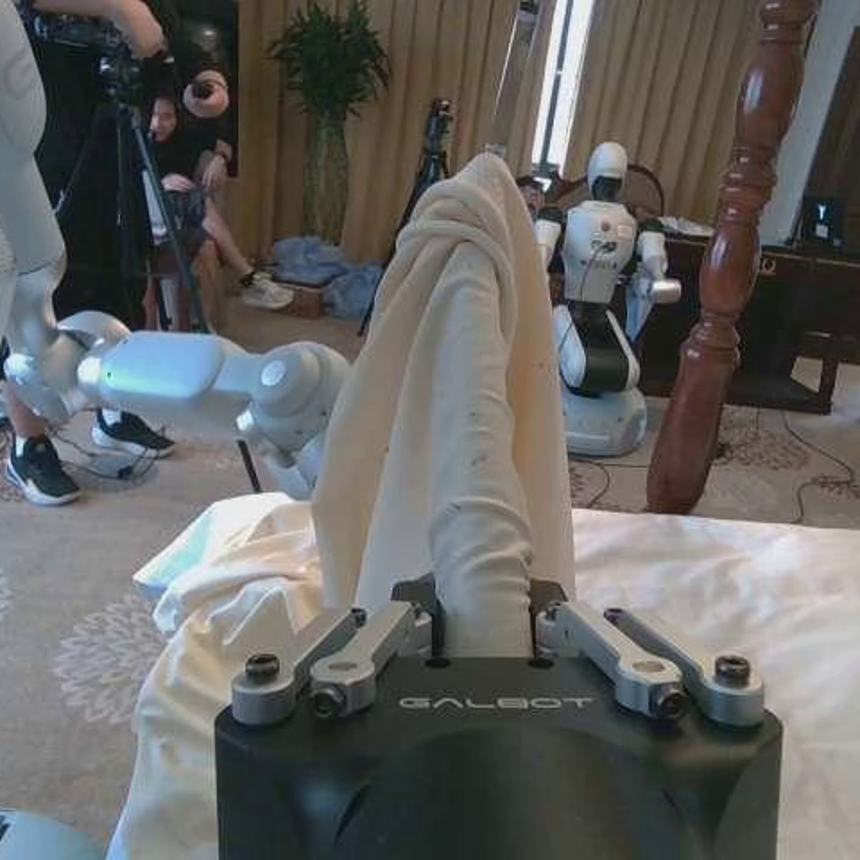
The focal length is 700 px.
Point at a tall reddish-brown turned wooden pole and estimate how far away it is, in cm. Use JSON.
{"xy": [687, 439], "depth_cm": 111.8}
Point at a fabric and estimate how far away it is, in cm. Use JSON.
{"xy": [663, 70], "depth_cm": 485.6}
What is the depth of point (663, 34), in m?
4.780
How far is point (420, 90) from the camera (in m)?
4.768
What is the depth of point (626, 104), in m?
4.933
